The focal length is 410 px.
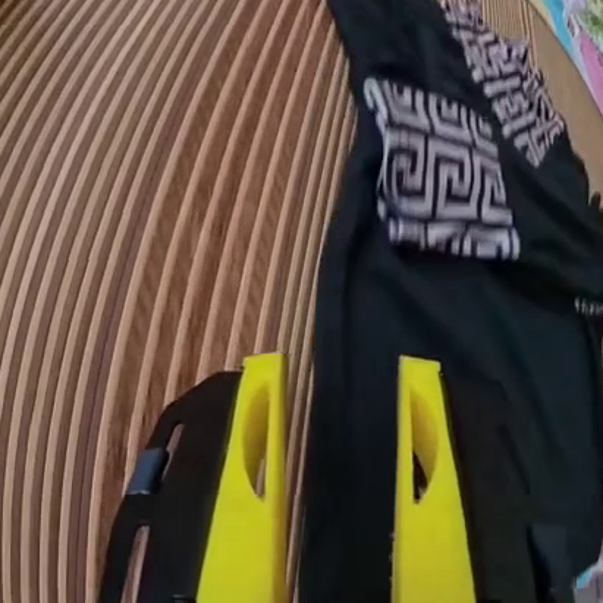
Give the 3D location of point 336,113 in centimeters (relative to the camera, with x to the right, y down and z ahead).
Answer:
(2.0, -12.2, 25.6)

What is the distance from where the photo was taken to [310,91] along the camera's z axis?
0.812 feet

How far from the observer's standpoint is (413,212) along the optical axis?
9.88 inches

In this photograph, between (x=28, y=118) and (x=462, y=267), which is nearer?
(x=28, y=118)

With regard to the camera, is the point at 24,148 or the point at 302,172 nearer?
the point at 24,148

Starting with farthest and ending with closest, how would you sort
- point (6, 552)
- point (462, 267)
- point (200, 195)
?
point (462, 267) > point (200, 195) > point (6, 552)

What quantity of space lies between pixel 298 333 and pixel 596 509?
0.51 meters

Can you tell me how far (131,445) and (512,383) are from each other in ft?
0.97

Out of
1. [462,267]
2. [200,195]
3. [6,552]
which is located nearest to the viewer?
[6,552]

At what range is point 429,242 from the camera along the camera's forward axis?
25.8cm

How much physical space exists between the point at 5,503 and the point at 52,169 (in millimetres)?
137

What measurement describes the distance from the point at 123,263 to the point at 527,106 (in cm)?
41.9

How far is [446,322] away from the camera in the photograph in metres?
0.26

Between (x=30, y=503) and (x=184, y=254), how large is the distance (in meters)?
0.13

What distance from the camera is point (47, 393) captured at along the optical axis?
0.481ft

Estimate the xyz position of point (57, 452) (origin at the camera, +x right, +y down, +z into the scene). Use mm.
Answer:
(-100, 56, 144)

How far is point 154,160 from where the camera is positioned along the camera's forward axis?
0.19 m

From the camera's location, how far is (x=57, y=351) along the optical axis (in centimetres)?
15.2

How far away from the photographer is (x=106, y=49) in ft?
0.59

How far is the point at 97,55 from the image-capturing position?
0.18 metres

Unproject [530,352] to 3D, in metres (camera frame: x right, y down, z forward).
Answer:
(0.207, 0.041, 0.337)

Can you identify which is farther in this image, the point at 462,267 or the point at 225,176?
the point at 462,267

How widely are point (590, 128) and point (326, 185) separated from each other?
0.65 metres
